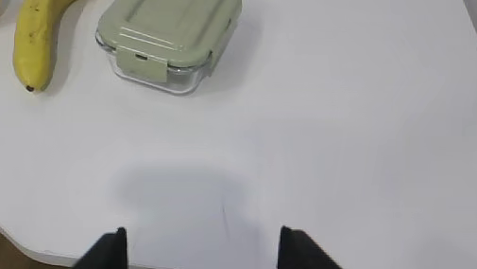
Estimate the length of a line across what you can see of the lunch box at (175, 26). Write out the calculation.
Actual size: about 10.9 cm
Edge pixels: (110, 6), (228, 43)
Size in the image = sqrt((228 - 110)^2 + (43 - 6)^2) = 124 px
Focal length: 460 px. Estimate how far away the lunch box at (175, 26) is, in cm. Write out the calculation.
Distance from the camera = focal length * actual size / size in the image = 460 * 10.9 / 124 = 40.4 cm
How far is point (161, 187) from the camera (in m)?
0.375
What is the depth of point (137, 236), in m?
0.347
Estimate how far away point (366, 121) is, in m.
0.437
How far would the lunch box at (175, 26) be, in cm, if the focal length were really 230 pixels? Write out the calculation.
Distance from the camera = focal length * actual size / size in the image = 230 * 10.9 / 124 = 20.2 cm
